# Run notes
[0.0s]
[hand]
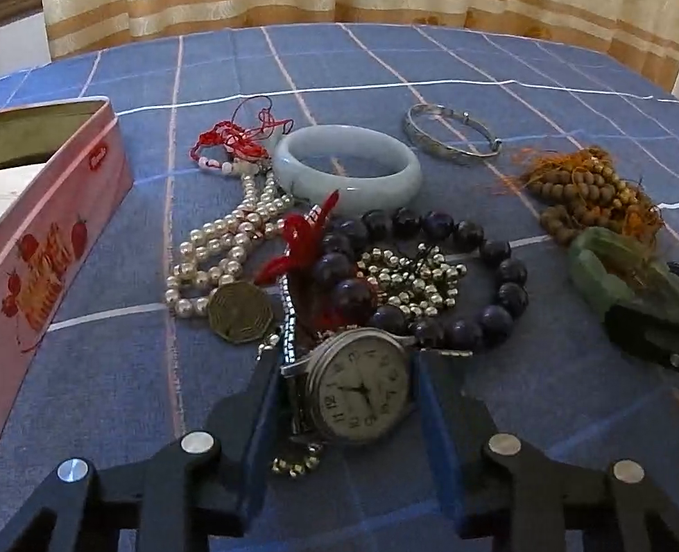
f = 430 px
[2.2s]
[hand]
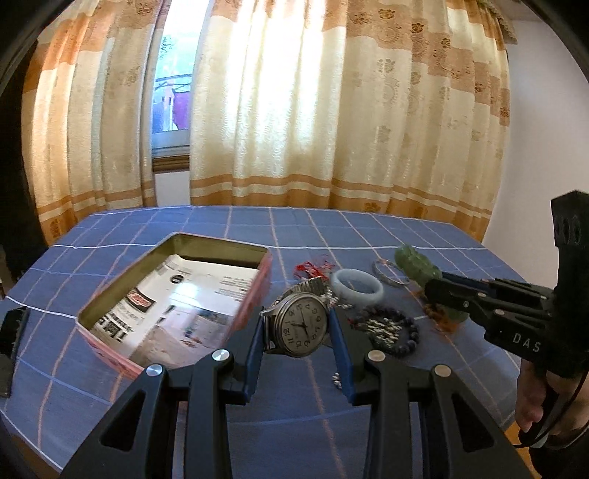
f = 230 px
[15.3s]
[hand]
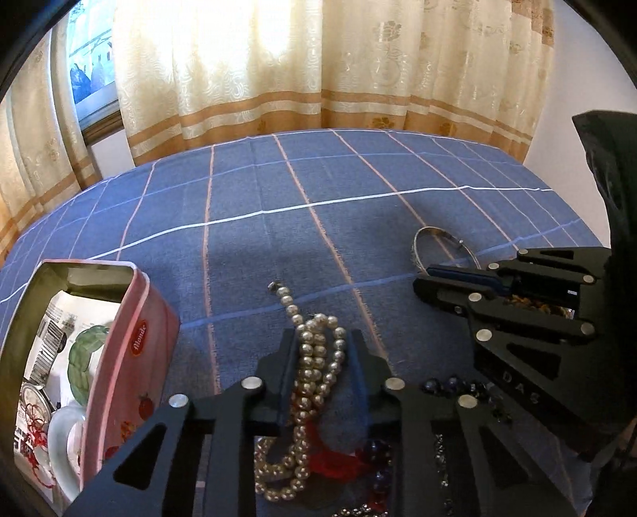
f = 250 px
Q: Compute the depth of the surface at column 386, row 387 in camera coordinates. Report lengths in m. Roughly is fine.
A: 0.07 m
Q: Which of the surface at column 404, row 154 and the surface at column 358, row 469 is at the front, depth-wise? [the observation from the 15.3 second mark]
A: The surface at column 358, row 469
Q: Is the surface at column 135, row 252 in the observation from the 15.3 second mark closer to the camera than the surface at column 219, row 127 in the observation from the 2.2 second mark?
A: Yes
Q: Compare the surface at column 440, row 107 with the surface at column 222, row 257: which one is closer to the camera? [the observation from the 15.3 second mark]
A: The surface at column 222, row 257
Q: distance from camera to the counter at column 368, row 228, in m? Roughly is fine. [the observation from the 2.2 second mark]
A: 0.49 m
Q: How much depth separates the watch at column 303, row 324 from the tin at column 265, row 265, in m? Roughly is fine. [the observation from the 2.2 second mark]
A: 0.14 m
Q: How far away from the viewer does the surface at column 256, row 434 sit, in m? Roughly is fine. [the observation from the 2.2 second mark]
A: 0.12 m
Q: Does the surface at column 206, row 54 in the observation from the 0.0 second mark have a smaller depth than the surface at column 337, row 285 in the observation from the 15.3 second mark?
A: No
